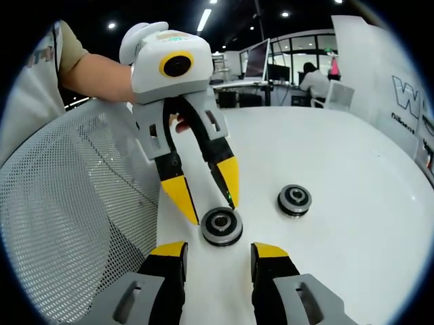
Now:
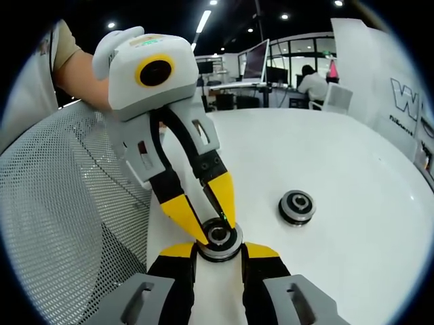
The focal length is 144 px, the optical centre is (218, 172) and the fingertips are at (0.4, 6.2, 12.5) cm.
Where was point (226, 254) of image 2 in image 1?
[227, 238]
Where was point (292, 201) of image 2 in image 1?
[290, 194]
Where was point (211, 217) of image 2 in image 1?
[215, 206]
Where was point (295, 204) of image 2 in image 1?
[292, 197]
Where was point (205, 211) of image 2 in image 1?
[209, 198]
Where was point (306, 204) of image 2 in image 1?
[302, 197]
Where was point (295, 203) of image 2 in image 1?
[292, 196]
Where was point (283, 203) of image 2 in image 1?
[281, 196]
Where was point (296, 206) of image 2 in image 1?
[293, 198]
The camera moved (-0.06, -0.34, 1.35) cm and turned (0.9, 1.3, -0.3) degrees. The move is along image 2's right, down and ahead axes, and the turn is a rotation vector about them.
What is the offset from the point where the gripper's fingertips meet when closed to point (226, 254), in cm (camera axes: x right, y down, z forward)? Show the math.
In image 1: (227, 238)
Lens distortion: too large to triangulate
Depth ≈ 10.6 cm
Right of the camera ≈ 0.7 cm
Down from the camera ≈ 6.8 cm
From the fingertips = (right, down, depth) − fingertips = (0.7, 6.8, 10.6) − (0.4, 6.2, 12.5) = (0.3, 0.6, -1.9) cm
Would closing now pinch that exact spot? yes
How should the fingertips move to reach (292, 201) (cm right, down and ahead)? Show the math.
In image 1: (290, 194)
Lens distortion: too large to triangulate
Depth ≈ 13.7 cm
Right of the camera ≈ 7.9 cm
Down from the camera ≈ 3.1 cm
From the fingertips = (right, down, depth) − fingertips = (7.9, 3.1, 13.7) − (0.4, 6.2, 12.5) = (7.5, -3.1, 1.2) cm
Would closing now pinch that exact spot? no
